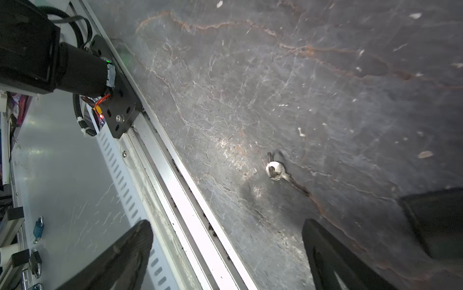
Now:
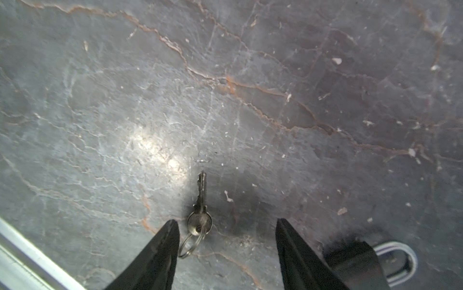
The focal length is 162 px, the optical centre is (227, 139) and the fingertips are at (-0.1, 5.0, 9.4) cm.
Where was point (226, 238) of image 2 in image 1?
[296, 165]
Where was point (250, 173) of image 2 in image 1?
[321, 114]
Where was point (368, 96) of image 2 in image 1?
[457, 39]
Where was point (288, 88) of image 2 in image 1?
[361, 46]
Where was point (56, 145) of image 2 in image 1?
[199, 98]
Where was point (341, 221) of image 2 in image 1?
[424, 165]
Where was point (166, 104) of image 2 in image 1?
[262, 69]
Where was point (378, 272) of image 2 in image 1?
out of view
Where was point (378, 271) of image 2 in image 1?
out of view
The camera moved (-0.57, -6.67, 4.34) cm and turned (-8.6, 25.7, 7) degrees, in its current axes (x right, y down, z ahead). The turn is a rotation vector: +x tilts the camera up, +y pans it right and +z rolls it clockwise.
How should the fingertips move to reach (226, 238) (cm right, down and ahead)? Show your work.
Match in image 1: (296, 165)
Lens distortion: small
Corrected for the turn = (296, 165) rotated by (8.6, -25.7, -7) degrees = (220, 135)
Parallax in y = 135 - 238 = -103 px
Pixels from centre = 135 - 139 = -4 px
Depth = (focal length × move down - pixels from centre × move ahead) / parallax = (162 × (-6.67) - (-4) × 4.34) / (-103) = (-1080.54 - (-17.36)) / (-103) = -1063.18 / (-103) = 10.3 cm
Right of the camera ≈ -0.1 cm
Down from the camera ≈ 5.9 cm
From the fingertips = (right, down, depth) - fingertips = (-0.1, 5.9, 10.3) - (-0.1, 5.0, 9.4) = (0.0, 0.9, 0.9) cm
Between the fingers? maybe
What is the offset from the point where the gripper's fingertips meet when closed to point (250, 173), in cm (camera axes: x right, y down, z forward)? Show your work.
Match in image 1: (321, 114)
Lens distortion: small
Corrected for the turn = (321, 114) rotated by (8.6, -25.7, -7) degrees = (237, 87)
Parallax in y = 87 - 173 = -86 px
Pixels from centre = 87 - 139 = -52 px
Depth = (focal length × move down - pixels from centre × move ahead) / parallax = (162 × (-6.67) - (-52) × 4.34) / (-86) = (-1080.54 - (-225.68)) / (-86) = -854.86 / (-86) = 9.9 cm
Right of the camera = (x - centre x) × depth / focal length = (250 - 227) × 9.9 / 162 = 1.4 cm
Down from the camera = (y - centre y) × depth / focal length = (173 - 139) × 9.9 / 162 = 2.1 cm
From the fingertips = (right, down, depth) - fingertips = (1.4, 2.1, 9.9) - (-0.1, 5.0, 9.4) = (1.5, -2.9, 0.5) cm
Between the fingers? no
